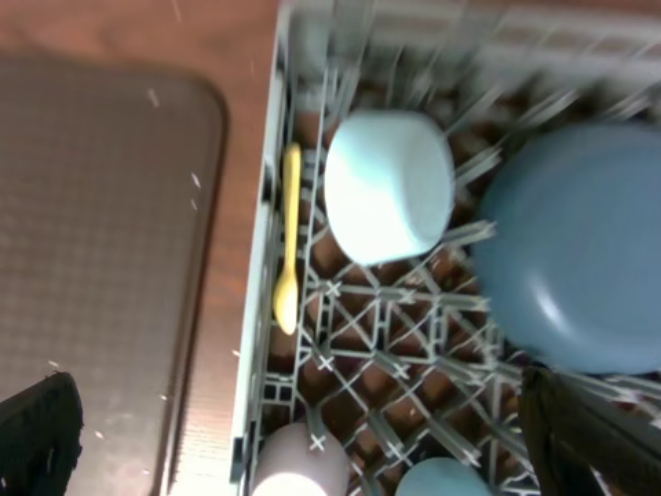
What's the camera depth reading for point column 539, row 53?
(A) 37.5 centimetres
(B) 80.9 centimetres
A
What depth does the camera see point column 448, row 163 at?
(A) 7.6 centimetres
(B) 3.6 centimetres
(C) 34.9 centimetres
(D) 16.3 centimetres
C
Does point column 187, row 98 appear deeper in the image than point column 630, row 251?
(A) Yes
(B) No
A
